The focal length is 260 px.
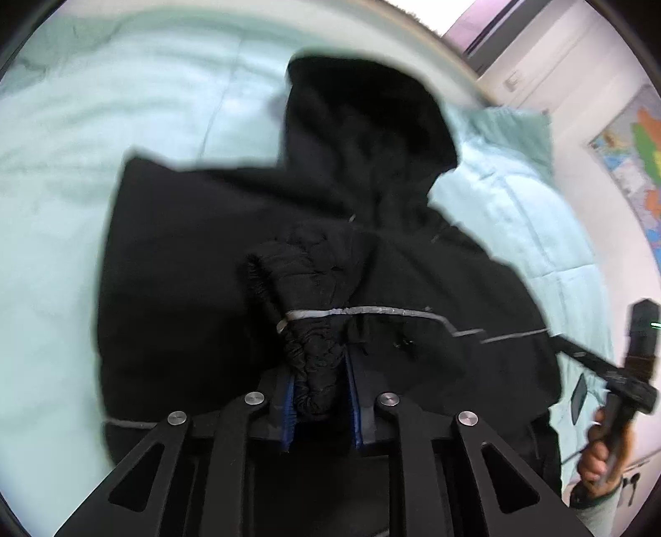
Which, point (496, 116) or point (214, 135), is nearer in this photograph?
point (214, 135)

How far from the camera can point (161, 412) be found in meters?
0.088

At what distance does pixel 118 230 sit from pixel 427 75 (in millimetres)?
975

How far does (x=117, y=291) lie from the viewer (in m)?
0.101

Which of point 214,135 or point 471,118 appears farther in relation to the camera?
point 471,118

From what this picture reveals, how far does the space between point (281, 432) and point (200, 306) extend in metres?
0.088

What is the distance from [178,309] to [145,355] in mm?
31

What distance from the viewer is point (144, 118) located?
7.06 inches

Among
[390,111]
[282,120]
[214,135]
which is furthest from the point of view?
[390,111]

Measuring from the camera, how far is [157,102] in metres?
0.197

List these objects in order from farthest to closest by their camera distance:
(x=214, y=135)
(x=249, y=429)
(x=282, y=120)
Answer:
1. (x=282, y=120)
2. (x=214, y=135)
3. (x=249, y=429)

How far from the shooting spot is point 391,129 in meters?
0.361

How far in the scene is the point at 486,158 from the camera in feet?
2.203

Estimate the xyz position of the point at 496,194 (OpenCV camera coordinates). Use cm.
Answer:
(45.7, -20.8, 58.1)

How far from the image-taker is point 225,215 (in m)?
0.165

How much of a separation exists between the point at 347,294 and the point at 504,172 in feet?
2.663

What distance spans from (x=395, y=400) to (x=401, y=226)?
210mm

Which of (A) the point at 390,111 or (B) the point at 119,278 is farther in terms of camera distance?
(A) the point at 390,111

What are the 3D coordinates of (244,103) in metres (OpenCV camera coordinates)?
(-0.109, -0.214, 0.269)

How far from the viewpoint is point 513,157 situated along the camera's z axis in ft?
2.207

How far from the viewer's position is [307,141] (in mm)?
237

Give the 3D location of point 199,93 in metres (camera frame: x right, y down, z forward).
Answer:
(-0.164, -0.225, 0.238)

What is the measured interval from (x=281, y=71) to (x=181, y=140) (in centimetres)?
29.5
